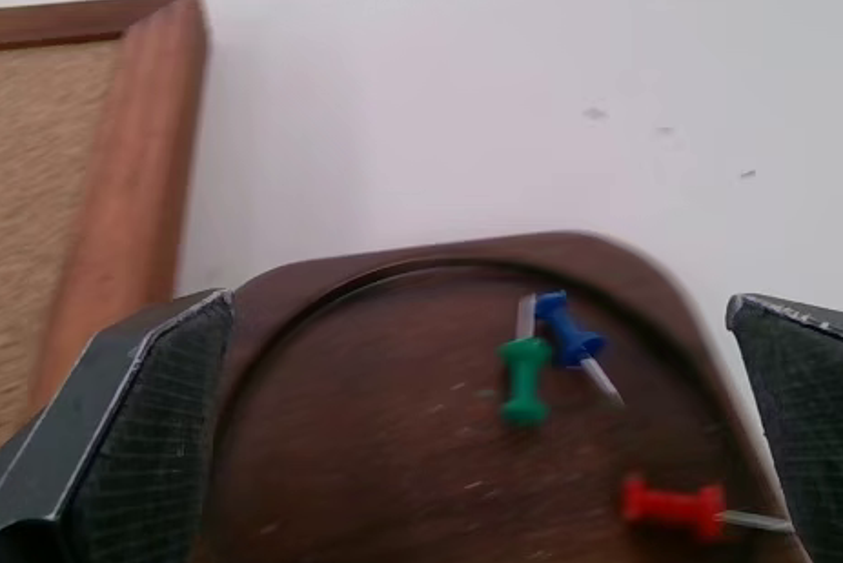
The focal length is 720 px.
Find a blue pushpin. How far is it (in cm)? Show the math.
Position in the image: (578, 350)
Endpoints: (538, 301), (621, 400)
Size in pixels = sqrt((621 - 538)^2 + (400 - 301)^2) = 129 px
Actual size ≈ 2.4 cm
Distance from the camera = focal length * actual size / size in pixels = 720 * 2.4 / 129 = 13.4 cm
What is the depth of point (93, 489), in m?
0.061
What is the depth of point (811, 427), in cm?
8.1
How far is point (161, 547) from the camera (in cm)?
7.4
